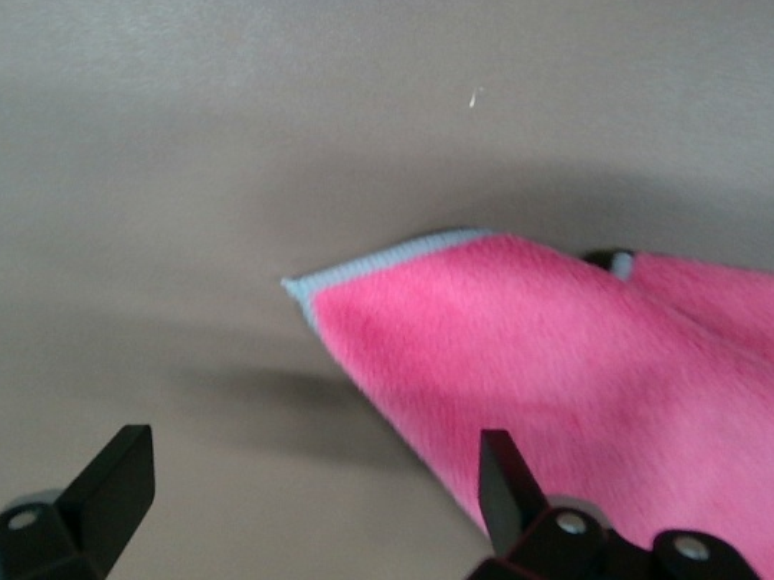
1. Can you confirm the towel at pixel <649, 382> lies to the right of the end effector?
Yes
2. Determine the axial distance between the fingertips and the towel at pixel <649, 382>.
1.7 cm
